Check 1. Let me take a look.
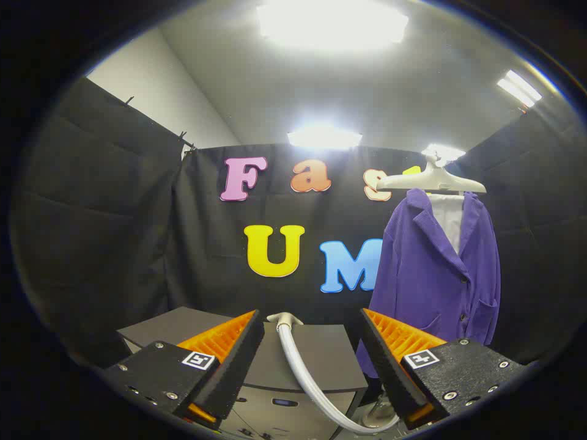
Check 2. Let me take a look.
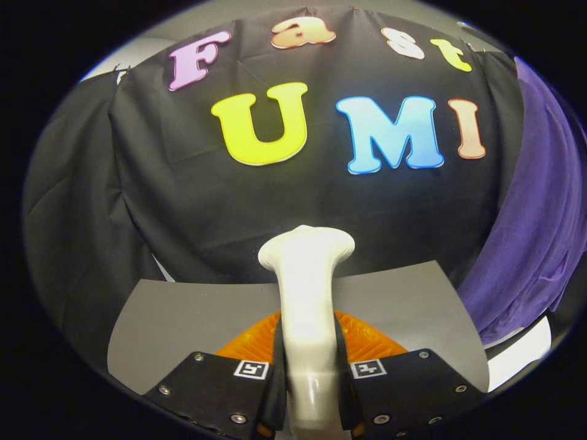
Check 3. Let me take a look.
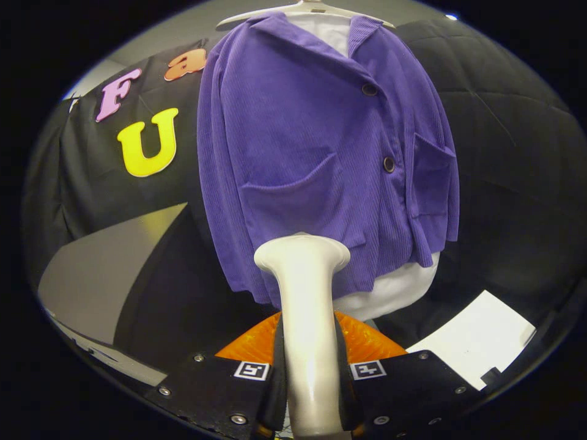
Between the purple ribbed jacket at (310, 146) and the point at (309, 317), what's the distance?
~21.6 cm

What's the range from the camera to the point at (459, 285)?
~58.0 cm

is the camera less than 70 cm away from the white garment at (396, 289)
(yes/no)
yes

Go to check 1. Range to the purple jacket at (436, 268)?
~38.6 cm

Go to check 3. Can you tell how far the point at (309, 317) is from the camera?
~10.8 cm

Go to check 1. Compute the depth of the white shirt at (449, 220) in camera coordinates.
~42.8 cm

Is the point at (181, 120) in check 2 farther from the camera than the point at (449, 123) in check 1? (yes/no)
no

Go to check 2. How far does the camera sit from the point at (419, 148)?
~54.3 cm

